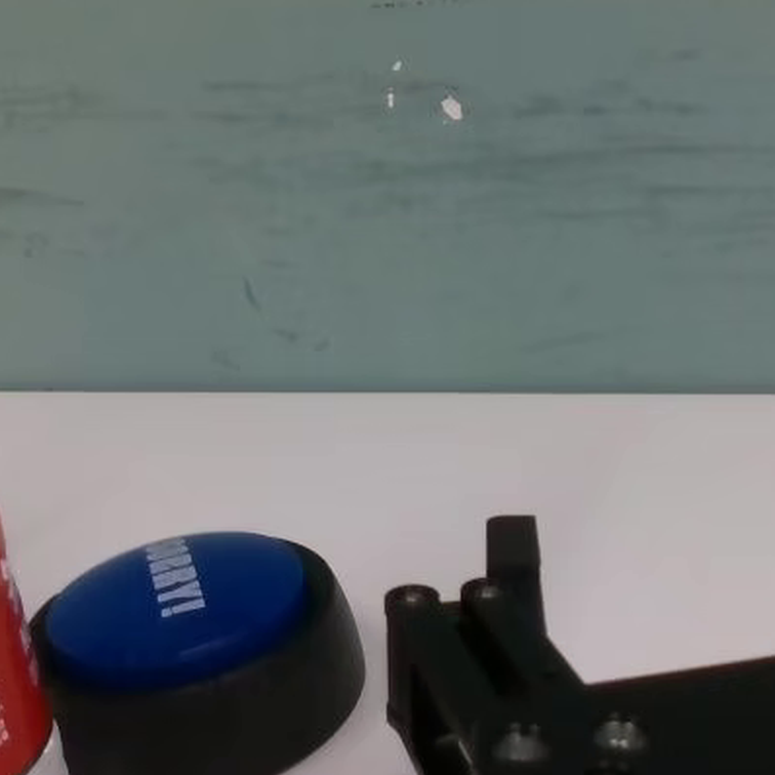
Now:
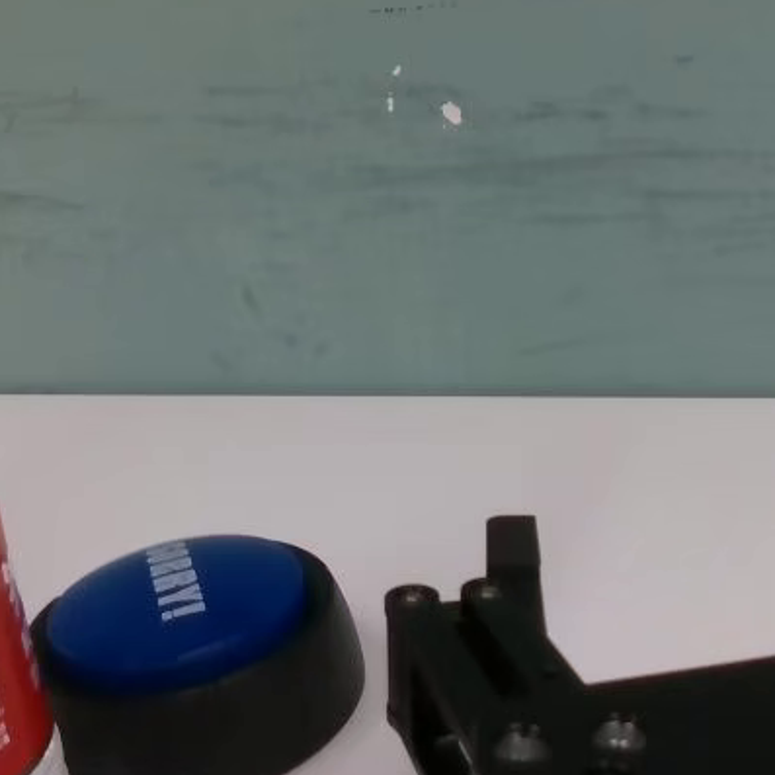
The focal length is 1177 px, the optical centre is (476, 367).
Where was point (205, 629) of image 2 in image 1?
[205, 626]
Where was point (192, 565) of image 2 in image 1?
[191, 561]
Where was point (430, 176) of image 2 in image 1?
[430, 172]
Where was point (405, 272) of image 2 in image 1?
[405, 268]
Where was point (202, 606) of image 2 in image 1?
[201, 602]
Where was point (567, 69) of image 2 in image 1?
[567, 64]
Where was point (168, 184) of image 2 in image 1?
[168, 180]
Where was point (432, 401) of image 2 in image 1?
[432, 397]
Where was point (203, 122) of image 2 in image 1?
[203, 118]
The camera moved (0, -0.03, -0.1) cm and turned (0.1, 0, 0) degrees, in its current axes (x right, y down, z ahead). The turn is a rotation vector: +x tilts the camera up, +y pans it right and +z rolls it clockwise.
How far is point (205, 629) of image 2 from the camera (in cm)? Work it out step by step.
In image 1: (205, 626)
Lens distortion: small
Corrected for the turn = (205, 626) rotated by (-0.1, 0, 0) degrees = (205, 628)
Disparity in y = 628 - 629 = -1 px, too small to triangulate
Depth by eye ≈ 28.2 cm
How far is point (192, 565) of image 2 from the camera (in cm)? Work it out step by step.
In image 1: (191, 561)
Lens distortion: small
Corrected for the turn = (191, 561) rotated by (-0.1, 0, 0) degrees = (191, 563)
Disparity in y = 563 - 565 = -2 px, too small to triangulate
Depth by eye ≈ 30.3 cm
